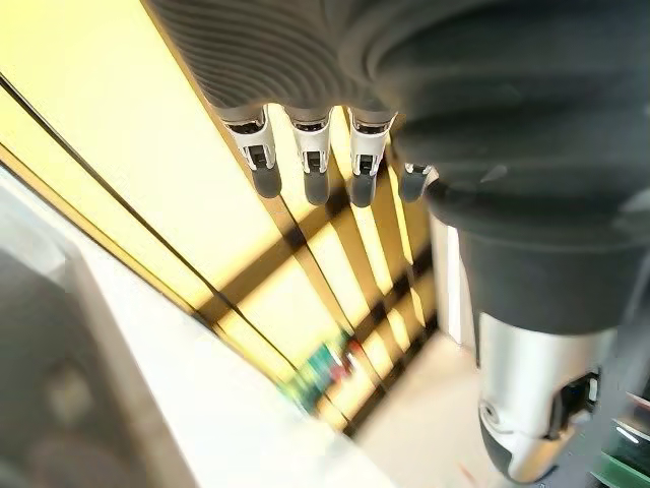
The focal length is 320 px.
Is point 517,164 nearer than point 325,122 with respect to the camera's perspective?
Yes

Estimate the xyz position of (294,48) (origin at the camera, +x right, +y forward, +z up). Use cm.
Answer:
(-0.8, 6.3, 4.2)

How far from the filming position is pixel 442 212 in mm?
69

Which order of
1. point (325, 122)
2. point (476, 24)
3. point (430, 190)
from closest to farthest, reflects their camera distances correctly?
point (476, 24) → point (430, 190) → point (325, 122)

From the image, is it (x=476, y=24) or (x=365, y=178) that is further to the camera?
(x=365, y=178)

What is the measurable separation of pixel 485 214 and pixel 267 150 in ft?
0.347

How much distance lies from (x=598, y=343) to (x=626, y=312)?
1.0 centimetres

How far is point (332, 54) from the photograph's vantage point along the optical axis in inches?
2.43

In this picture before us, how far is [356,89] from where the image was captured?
0.237 feet

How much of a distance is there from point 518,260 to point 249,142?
0.358 feet

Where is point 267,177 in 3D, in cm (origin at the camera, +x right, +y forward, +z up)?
(-3.2, 15.8, 4.2)

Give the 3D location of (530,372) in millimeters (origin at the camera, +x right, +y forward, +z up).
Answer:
(52, 84, -29)

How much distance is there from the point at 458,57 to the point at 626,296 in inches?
2.25

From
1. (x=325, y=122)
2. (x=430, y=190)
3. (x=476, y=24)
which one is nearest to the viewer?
(x=476, y=24)

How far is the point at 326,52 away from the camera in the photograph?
0.062m

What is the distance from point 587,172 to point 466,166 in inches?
0.72

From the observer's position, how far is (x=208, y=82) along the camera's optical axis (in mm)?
77

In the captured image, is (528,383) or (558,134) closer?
(558,134)

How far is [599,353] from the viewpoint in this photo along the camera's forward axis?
3.00 inches

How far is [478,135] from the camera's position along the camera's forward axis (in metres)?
0.054

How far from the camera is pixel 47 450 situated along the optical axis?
0.199 meters

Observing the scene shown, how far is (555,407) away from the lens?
92mm
